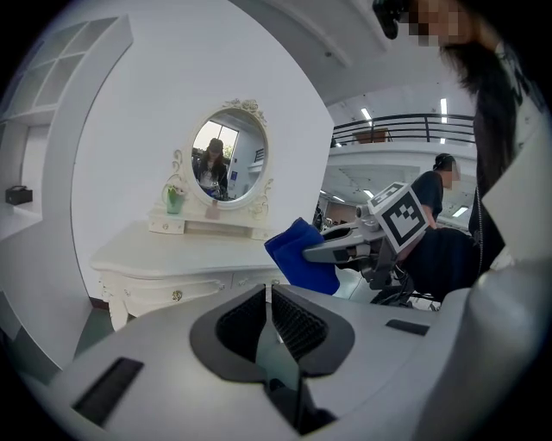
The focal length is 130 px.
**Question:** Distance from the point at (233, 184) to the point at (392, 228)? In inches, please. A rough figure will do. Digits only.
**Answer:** 32

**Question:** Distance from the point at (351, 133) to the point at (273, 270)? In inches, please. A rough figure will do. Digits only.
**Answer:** 157

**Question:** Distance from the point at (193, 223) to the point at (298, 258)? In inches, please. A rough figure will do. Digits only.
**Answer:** 24

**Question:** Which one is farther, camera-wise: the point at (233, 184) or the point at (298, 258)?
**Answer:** point at (233, 184)

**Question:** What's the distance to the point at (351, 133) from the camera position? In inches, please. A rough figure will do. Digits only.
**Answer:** 111

